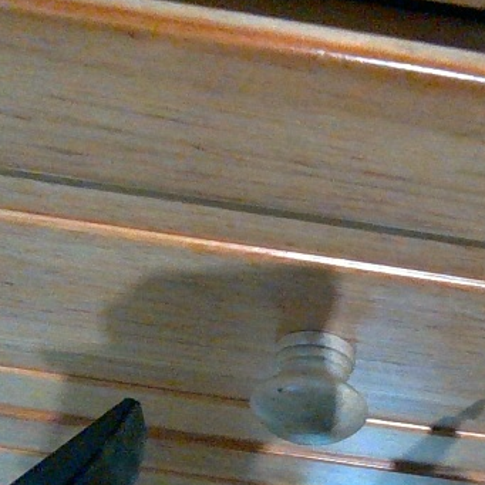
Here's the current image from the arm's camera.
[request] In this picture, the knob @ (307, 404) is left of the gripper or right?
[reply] left
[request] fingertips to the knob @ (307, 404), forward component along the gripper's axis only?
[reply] approximately 1 cm
